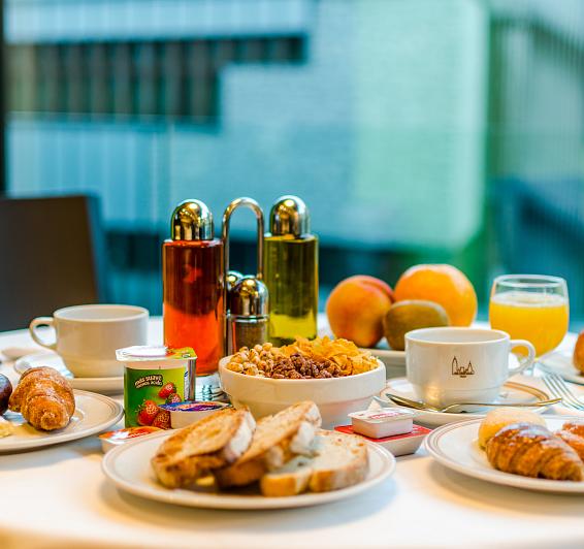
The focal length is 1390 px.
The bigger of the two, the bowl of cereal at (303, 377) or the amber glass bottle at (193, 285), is the amber glass bottle.
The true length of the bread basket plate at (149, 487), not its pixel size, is 19.6 centimetres.
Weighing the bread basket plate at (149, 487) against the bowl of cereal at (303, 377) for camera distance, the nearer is the bread basket plate.
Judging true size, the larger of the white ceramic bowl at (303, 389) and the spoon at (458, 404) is the spoon.
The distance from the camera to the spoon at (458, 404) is 115.1 centimetres.
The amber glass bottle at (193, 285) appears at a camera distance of 124.2 centimetres.
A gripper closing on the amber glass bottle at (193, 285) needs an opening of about 5.2 centimetres.
